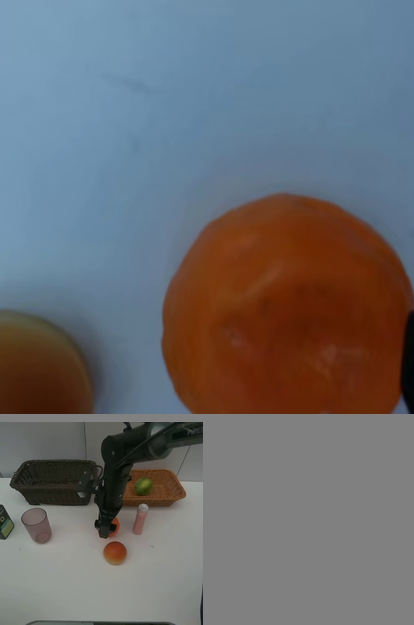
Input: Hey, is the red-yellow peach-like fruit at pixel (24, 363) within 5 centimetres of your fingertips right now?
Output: no
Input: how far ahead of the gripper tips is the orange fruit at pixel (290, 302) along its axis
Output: Approximately 1.1 centimetres.
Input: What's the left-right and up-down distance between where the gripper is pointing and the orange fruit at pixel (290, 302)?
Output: Needs 2.3 centimetres right and 0.4 centimetres up to point at the orange fruit at pixel (290, 302).
